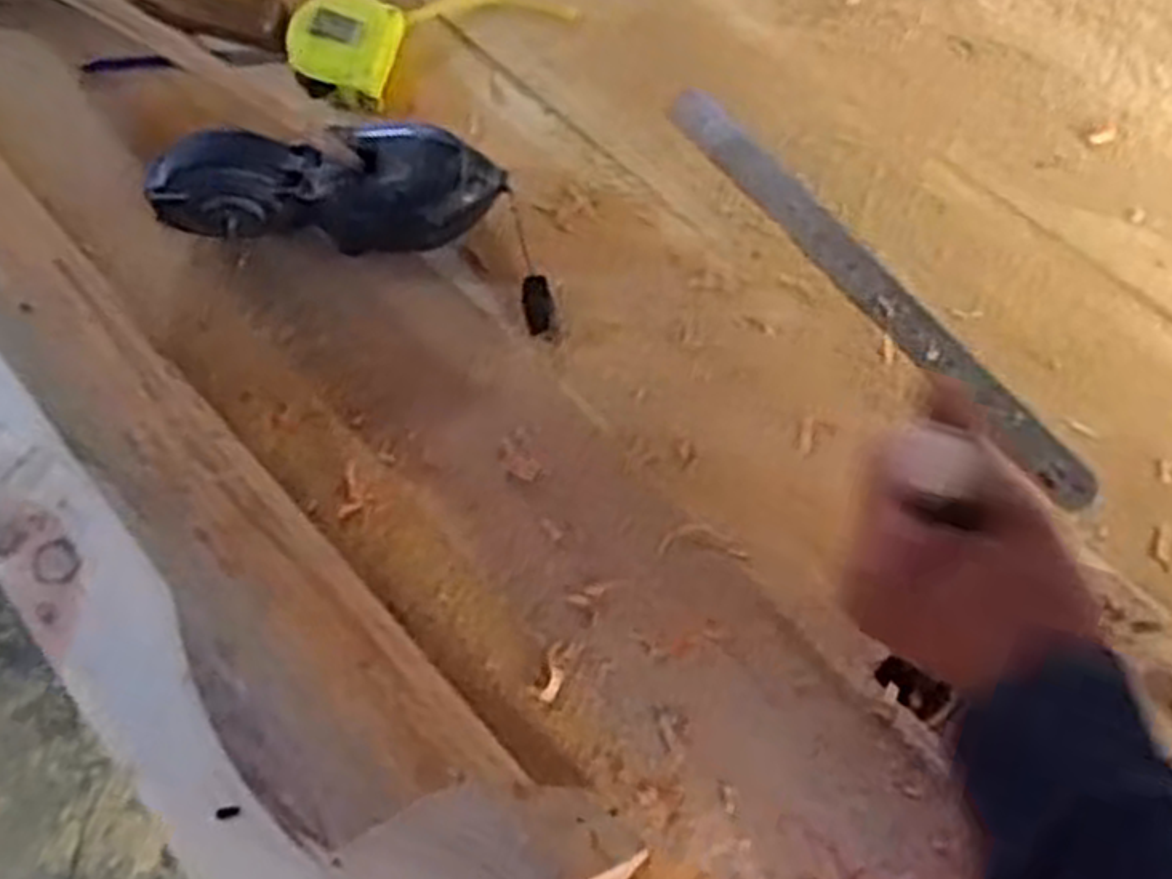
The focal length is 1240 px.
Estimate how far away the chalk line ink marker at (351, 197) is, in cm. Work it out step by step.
Opposite edges: (144, 197), (509, 186)
Real span parallel to the image plane ≈ 20.5 cm
Span in pixels = sqrt((509 - 144)^2 + (197 - 186)^2) = 365 px
Depth = focal length * real span / span in pixels = 1240 * 20.5 / 365 = 69.6 cm
